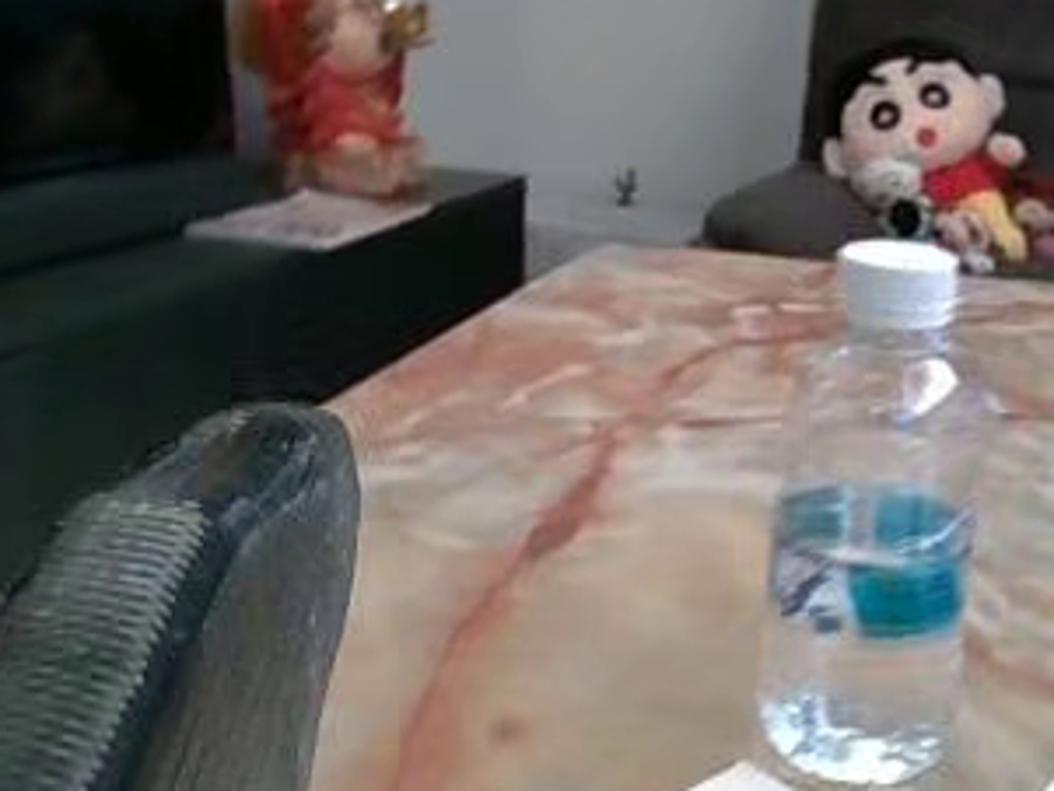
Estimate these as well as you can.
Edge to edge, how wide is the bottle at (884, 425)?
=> My estimate is 4.7 centimetres.
